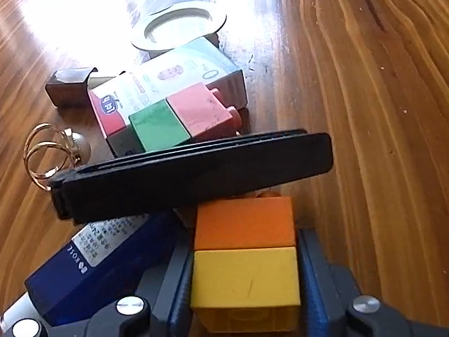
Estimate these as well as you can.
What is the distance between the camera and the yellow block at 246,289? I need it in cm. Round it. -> I'd estimate 10 centimetres.
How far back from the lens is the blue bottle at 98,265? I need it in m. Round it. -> That's 0.12 metres.
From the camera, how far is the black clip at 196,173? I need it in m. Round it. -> Roughly 0.11 metres.
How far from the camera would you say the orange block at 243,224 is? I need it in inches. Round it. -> The orange block at 243,224 sits about 4 inches away.
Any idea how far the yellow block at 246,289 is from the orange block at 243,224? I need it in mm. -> approx 22 millimetres
